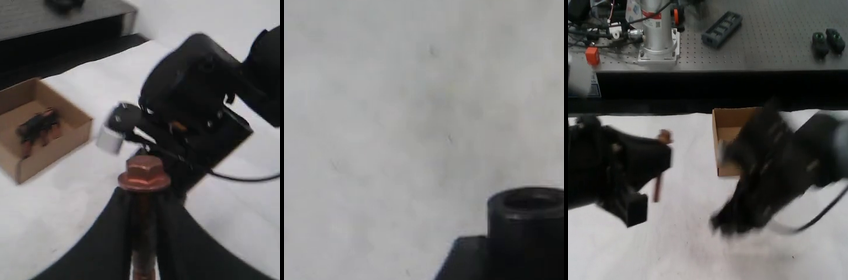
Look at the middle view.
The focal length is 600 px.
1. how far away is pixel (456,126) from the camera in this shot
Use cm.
22.4
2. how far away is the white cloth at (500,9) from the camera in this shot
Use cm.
21.1
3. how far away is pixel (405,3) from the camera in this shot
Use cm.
22.9
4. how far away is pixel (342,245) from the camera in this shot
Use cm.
25.1
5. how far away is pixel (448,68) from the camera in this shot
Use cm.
22.3
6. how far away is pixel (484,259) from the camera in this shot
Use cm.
10.6
